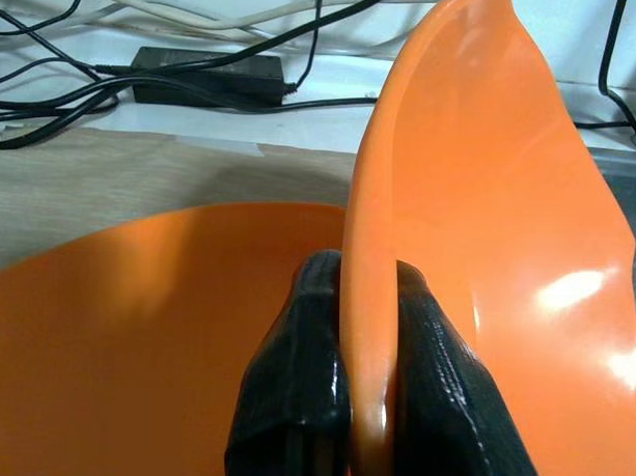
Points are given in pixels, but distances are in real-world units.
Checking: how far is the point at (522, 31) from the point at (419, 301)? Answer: about 10.8 cm
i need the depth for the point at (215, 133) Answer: about 35.3 cm
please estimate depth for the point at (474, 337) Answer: about 17.5 cm
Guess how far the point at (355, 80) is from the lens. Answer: about 42.5 cm
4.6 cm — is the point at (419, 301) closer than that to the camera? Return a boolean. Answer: false
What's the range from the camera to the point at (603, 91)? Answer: about 44.8 cm
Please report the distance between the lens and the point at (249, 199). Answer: about 29.0 cm
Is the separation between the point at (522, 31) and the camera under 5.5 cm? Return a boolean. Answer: false
